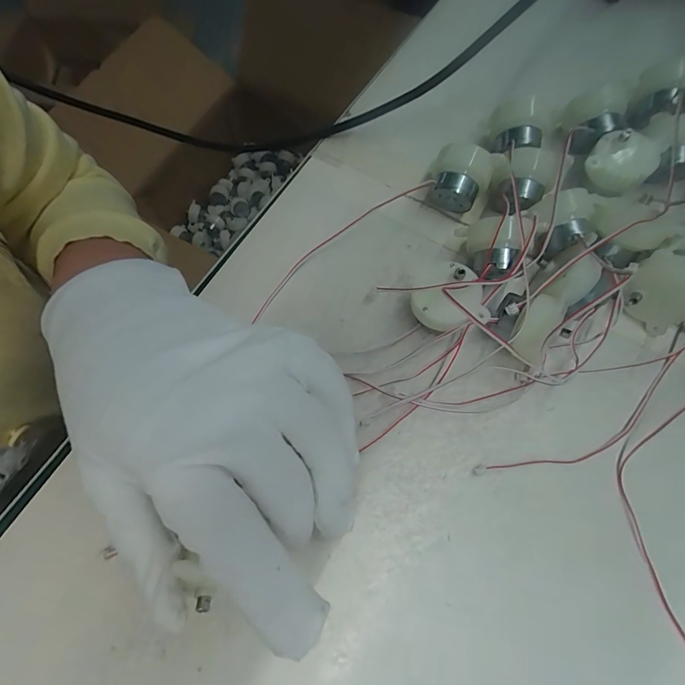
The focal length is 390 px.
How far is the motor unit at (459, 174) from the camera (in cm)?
22.0
